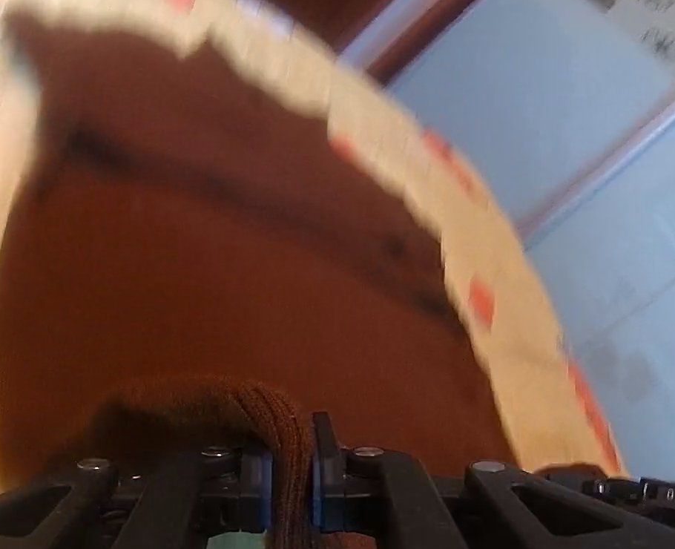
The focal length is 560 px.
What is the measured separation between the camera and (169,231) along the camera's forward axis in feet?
0.94

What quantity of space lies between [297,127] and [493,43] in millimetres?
1239

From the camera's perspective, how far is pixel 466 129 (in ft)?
4.91

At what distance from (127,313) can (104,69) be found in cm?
19.1

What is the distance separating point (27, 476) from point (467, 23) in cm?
175.7

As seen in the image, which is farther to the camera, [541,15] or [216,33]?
[541,15]

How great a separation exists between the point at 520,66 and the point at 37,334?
1503mm

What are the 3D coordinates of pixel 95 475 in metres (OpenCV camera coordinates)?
(-0.042, 0.035, 0.085)

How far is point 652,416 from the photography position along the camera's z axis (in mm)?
932

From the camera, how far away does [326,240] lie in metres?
0.41

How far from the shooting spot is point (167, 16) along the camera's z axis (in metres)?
0.48

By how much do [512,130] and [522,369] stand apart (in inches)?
38.11

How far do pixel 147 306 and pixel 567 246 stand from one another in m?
1.11

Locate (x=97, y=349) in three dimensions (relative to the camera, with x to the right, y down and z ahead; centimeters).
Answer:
(-9.6, 3.0, 20.7)

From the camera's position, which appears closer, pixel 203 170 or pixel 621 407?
pixel 203 170

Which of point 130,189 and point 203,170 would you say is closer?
point 130,189

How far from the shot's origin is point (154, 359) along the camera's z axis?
0.744ft

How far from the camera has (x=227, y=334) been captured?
10.65 inches

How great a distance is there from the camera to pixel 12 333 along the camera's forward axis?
0.596 feet

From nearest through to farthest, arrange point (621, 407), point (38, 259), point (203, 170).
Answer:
point (38, 259) → point (203, 170) → point (621, 407)

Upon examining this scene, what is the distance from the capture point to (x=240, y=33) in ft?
1.97

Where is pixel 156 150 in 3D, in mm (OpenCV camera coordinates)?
(-108, -76, 317)

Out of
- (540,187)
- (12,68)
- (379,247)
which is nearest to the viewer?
(12,68)
